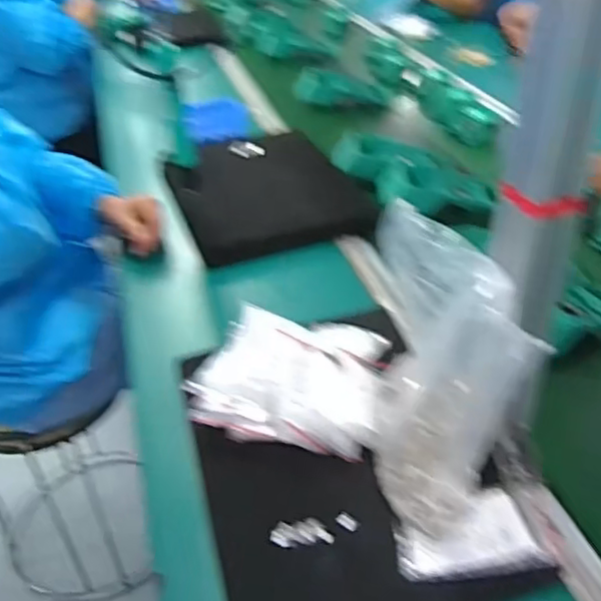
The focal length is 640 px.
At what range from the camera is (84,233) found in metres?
0.936

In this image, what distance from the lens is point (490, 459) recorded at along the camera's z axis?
1.806 ft

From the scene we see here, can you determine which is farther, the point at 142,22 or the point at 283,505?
the point at 142,22

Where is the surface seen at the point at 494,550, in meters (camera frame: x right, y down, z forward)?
(0.150, 0.193, 0.496)

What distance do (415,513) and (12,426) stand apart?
0.730 meters

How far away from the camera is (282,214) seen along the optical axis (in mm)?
920

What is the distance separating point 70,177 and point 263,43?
88.8cm

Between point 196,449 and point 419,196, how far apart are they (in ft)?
1.613

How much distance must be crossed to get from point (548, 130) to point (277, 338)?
12.22 inches

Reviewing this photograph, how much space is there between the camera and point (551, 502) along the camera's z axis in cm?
53.8

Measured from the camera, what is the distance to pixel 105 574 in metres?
1.240

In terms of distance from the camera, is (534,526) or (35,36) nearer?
(534,526)

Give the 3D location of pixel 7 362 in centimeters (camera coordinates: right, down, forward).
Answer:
(-40.1, 8.4, 87.8)

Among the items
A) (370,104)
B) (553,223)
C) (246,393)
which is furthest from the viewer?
(370,104)

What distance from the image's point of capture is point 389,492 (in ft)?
1.756

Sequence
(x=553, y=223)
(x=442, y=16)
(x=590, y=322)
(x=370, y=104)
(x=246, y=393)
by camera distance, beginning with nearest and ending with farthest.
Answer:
(x=553, y=223) → (x=246, y=393) → (x=590, y=322) → (x=370, y=104) → (x=442, y=16)

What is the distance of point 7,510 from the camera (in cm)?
134.1

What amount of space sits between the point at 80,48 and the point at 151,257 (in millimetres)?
1042

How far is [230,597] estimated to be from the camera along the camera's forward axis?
0.489 metres

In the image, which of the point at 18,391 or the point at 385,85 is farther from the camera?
the point at 385,85

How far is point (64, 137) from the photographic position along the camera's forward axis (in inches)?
62.93

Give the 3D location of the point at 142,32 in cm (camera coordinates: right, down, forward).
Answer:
(-45.9, -77.9, 186.6)

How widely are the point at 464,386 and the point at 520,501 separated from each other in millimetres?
108
